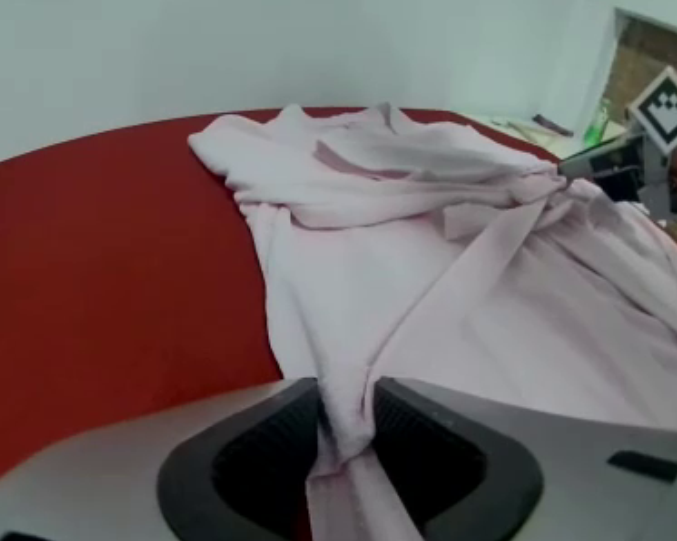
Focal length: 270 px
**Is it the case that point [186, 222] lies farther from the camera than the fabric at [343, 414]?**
yes

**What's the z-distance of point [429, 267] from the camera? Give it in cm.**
17.2

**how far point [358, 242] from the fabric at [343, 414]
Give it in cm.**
11.2

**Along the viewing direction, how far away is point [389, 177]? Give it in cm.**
22.9

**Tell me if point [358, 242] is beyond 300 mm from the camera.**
no

